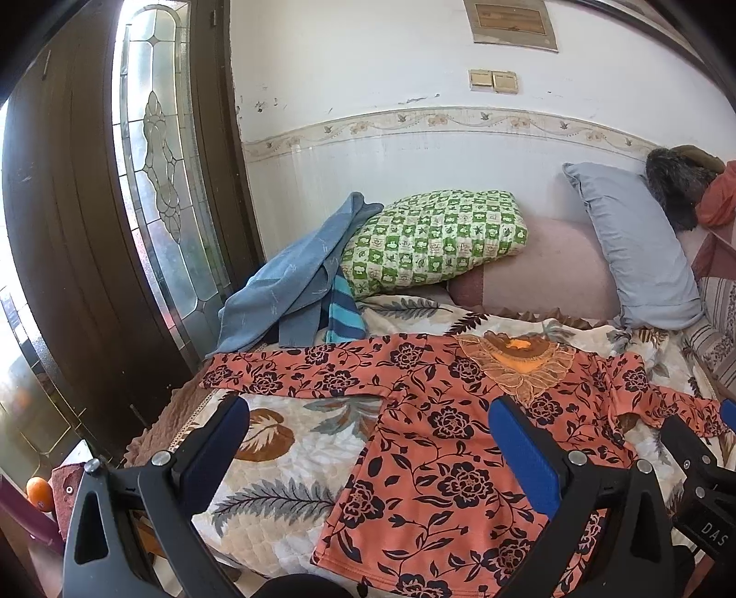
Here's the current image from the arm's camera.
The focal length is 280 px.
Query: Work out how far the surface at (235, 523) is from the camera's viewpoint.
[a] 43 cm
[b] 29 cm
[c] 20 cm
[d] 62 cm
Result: b
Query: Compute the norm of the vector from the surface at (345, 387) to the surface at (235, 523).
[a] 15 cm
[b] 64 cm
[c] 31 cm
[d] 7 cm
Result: c
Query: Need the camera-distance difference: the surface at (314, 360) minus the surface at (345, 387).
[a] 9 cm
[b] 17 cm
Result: a
